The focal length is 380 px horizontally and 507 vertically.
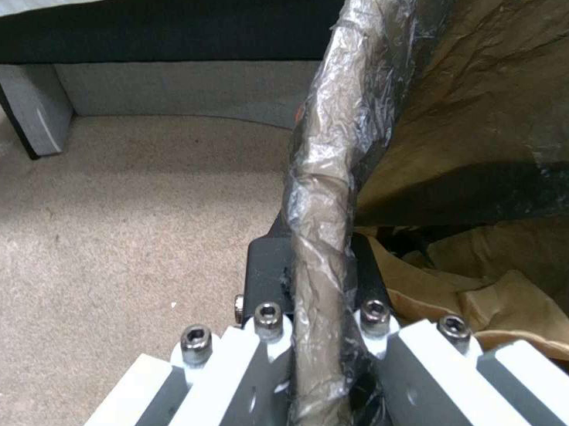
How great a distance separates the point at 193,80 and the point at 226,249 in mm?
318

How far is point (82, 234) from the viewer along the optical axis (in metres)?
0.743

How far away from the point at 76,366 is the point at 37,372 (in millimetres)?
63

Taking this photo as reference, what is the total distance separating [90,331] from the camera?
2.088 feet

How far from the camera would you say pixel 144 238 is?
2.403 feet

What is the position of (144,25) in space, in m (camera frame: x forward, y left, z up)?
(0.612, 0.231, 0.233)

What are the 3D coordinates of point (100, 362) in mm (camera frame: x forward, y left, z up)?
(610, 299, -183)

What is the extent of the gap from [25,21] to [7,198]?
325 mm

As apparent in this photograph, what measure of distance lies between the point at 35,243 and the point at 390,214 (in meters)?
0.749

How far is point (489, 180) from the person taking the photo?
21.9 cm

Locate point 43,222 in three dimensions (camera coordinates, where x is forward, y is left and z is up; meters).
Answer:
(0.759, 0.495, -0.015)

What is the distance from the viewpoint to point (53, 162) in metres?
0.845

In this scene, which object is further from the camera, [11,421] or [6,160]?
[6,160]

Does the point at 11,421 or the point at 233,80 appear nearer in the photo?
the point at 11,421

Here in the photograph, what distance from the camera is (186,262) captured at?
2.304 ft

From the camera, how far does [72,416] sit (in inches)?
22.35

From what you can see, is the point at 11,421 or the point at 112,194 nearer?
the point at 11,421

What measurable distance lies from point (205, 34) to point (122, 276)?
1.183ft

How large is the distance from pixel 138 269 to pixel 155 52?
298 millimetres

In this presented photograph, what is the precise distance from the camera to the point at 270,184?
31.25 inches

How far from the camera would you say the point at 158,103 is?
35.23 inches
